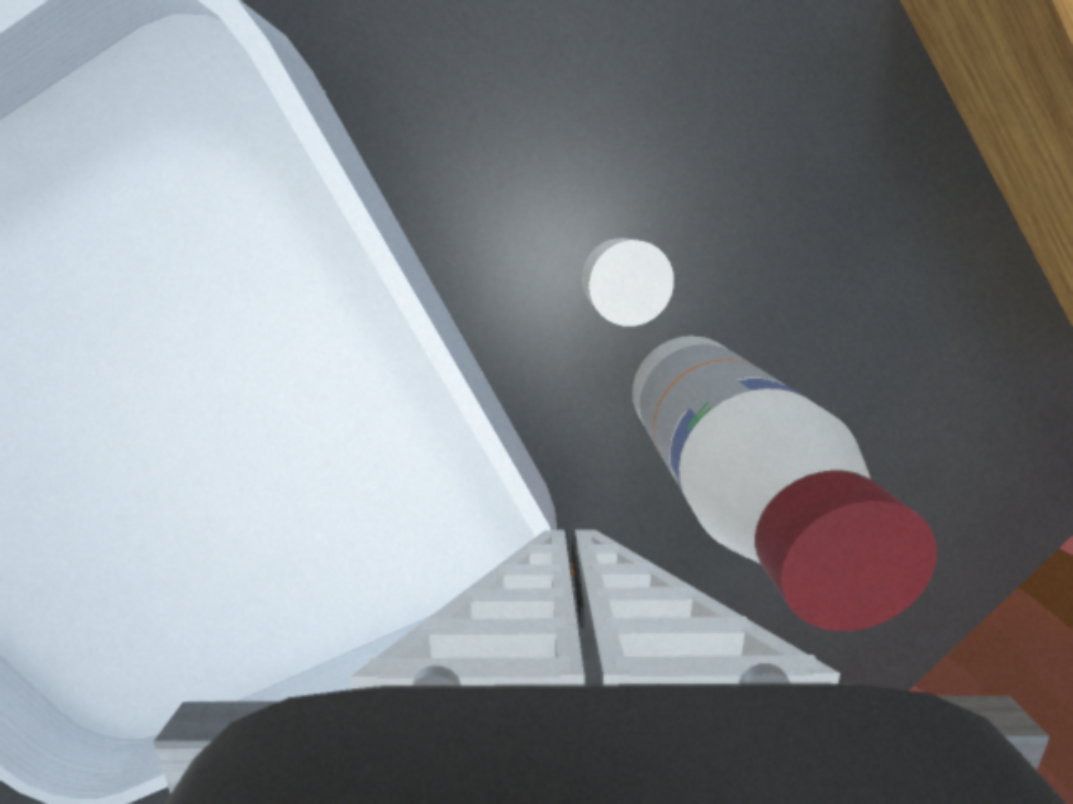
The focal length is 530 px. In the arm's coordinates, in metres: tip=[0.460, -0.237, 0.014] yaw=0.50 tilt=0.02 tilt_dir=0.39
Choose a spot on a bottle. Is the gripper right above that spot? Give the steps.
Bottle: pixel (782, 486)
Where the gripper would land: (549, 387)
Gap right in the picture ≈ 0.045 m
Gap up in the picture ≈ 0.008 m (as if seen from straight overhead; perspective puts the point's pixel below the landing spot)
Picture right, in the arm's axes = (cos(yaw), sin(yaw)) = (cos(0.50), sin(0.50)) = (0.878, 0.479)
Picture up, in the arm's axes = (-sin(yaw), cos(yaw)) = (-0.479, 0.878)
Move = gap right × picture right + gap up × picture up = 0.045 × (0.878, 0.479) + 0.008 × (-0.479, 0.878) = (0.036, 0.029) m
New position = tip + move = (0.460, -0.237) + (0.036, 0.029) = (0.496, -0.208) m
Distance to move = √(0.036² + 0.029²) = 0.046 m
Lined up (within 0.02 m)? 0.046 ≥ 0.02, so no
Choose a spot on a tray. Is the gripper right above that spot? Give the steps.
Tray: pixel (212, 394)
Where the gripper would land: (549, 387)
Gap right in the picture ≈ -0.132 m
Gap up in the picture ≈ 0.002 m
Picture right, in the arm's axes = (cos(yaw), sin(yaw)) = (cos(0.50), sin(0.50)) = (0.878, 0.479)
Picture up, in the arm's axes = (-sin(yaw), cos(yaw)) = (-0.479, 0.878)
Move = gap right × picture right + gap up × picture up = -0.132 × (0.878, 0.479) + 0.002 × (-0.479, 0.878) = (-0.117, -0.061) m
New position = tip + move = (0.460, -0.237) + (-0.117, -0.061) = (0.343, -0.298) m
Distance to move = √((-0.117)² + (-0.061)²) = 0.132 m
Lined up (within 0.02 m)? 0.132 ≥ 0.02, so no
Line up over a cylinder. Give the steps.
Cylinder: pixel (627, 280)
Where the gripper would land: (549, 387)
Gap right in the picture ≈ 0.025 m
Gap up in the picture ≈ 0.044 m
Picture right, in the arm's axes = (cos(yaw), sin(yaw)) = (cos(0.50), sin(0.50)) = (0.878, 0.479)
Picture up, in the arm's axes = (-sin(yaw), cos(yaw)) = (-0.479, 0.878)
Move = gap right × picture right + gap up × picture up = 0.025 × (0.878, 0.479) + 0.044 × (-0.479, 0.878) = (0.001, 0.051) m
New position = tip + move = (0.460, -0.237) + (0.001, 0.051) = (0.461, -0.186) m
Distance to move = √(0.001² + 0.051²) = 0.051 m
Already lined up (within 0.02 m)? 0.051 ≥ 0.02, so no
